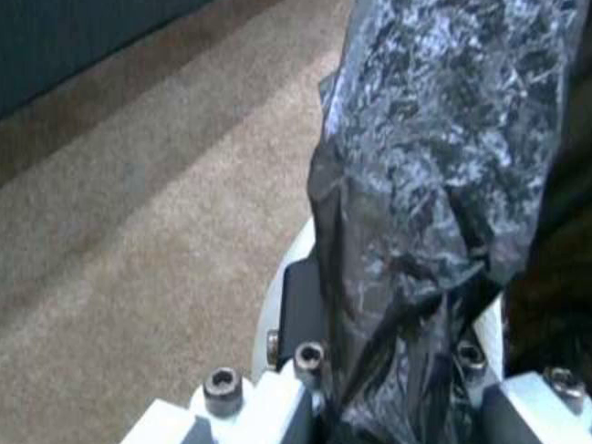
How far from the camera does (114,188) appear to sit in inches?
22.41

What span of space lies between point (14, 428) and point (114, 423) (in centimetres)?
8.6

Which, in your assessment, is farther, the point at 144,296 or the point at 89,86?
the point at 89,86

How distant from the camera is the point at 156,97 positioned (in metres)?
0.661

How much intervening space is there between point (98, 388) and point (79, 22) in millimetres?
255

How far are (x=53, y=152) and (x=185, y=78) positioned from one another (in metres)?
0.203

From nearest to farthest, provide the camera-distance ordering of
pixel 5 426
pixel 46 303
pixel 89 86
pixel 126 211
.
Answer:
pixel 5 426 → pixel 46 303 → pixel 126 211 → pixel 89 86

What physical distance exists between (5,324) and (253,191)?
0.299 m

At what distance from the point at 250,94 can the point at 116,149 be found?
0.208 metres

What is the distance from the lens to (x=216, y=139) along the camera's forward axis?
642 millimetres

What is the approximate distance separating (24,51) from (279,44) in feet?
1.553

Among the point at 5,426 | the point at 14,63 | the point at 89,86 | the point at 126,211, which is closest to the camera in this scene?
the point at 14,63

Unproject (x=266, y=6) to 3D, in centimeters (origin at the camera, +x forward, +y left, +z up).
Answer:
(82.6, 5.1, 29.0)

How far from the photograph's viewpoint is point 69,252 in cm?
51.4

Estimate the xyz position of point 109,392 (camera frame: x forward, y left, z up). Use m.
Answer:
(0.445, 0.184, -0.127)

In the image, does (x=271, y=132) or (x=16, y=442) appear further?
(x=271, y=132)

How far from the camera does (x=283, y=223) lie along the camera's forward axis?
1.929 feet

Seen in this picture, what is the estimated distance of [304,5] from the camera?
85.3 centimetres

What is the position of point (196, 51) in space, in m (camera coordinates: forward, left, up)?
(0.729, 0.156, 0.202)

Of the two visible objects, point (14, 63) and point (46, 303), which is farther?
point (46, 303)

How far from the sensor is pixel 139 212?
557 millimetres

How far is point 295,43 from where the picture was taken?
31.06 inches

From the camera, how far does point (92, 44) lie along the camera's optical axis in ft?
1.317
